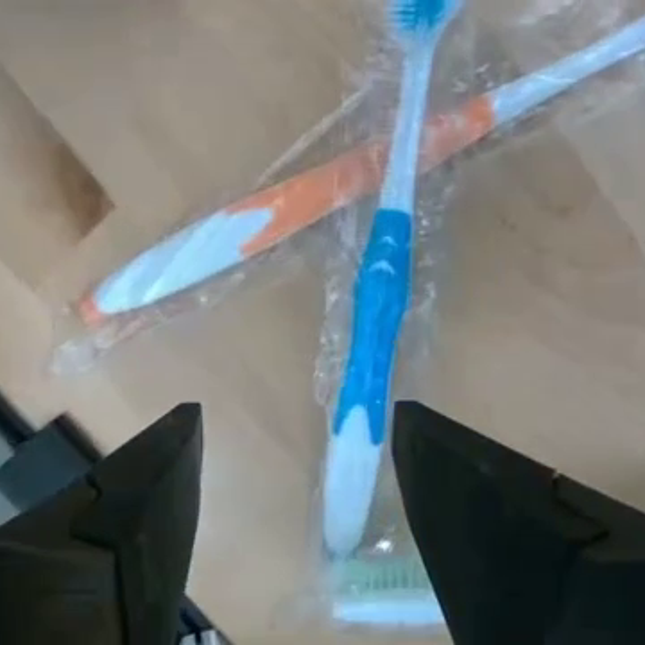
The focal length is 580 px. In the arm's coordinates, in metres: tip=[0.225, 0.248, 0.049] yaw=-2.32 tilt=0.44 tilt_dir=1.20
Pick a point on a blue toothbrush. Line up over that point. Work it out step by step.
Blue toothbrush: at (378, 341)
Spot straight below the gripper: (347, 330)
Error right in the image ≈ 0.008 m
Error up in the image ≈ -0.001 m
Image right, in the arm's axes = (cos(yaw), sin(yaw)) = (cos(-2.32), sin(-2.32)) = (-0.681, -0.732)
Image up, in the arm's axes = (-sin(yaw), cos(yaw)) = (0.732, -0.681)
Move = error right × image right + error up × image up = 0.008 × (-0.681, -0.732) + (-0.001) × (0.732, -0.681) = (-0.006, -0.005) m
Target = tip + move = (0.225, 0.248) + (-0.006, -0.005) = (0.219, 0.243) m
Distance to move = √((-0.006)² + (-0.005)²) = 0.008 m
Lined up to begin with (within 0.02 m)? 0.008 < 0.02, so yes
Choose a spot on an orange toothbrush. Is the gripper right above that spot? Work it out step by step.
Orange toothbrush: at (282, 214)
Spot straight below the gripper: (347, 330)
Error right in the image ≈ -0.020 m
Error up in the image ≈ 0.025 m
Image right, in the arm's axes = (cos(yaw), sin(yaw)) = (cos(-2.32), sin(-2.32)) = (-0.681, -0.732)
Image up, in the arm's axes = (-sin(yaw), cos(yaw)) = (0.732, -0.681)
Move = error right × image right + error up × image up = -0.020 × (-0.681, -0.732) + 0.025 × (0.732, -0.681) = (0.032, -0.002) m
Target = tip + move = (0.225, 0.248) + (0.032, -0.002) = (0.257, 0.246) m
Distance to move = √(0.032² + (-0.002)²) = 0.032 m
Lined up (within 0.02 m)? 0.032 ≥ 0.02, so no
